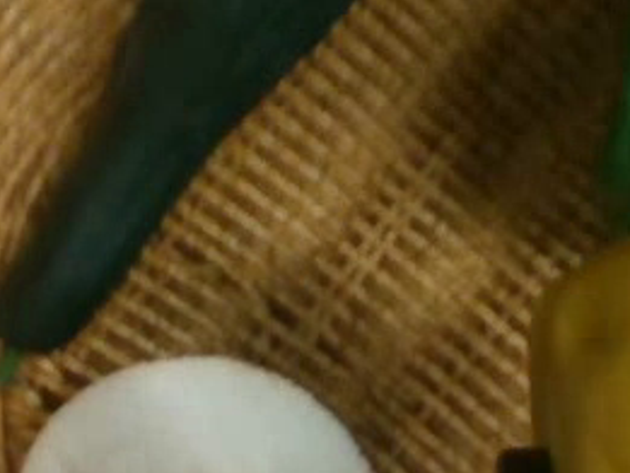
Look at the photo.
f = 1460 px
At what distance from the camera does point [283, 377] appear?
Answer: roughly 30.1 cm
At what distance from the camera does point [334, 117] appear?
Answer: roughly 30.7 cm
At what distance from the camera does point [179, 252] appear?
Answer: roughly 30.7 cm
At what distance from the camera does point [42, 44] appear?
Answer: roughly 29.5 cm
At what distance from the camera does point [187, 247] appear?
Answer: roughly 30.7 cm
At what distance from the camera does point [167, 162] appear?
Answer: roughly 28.8 cm
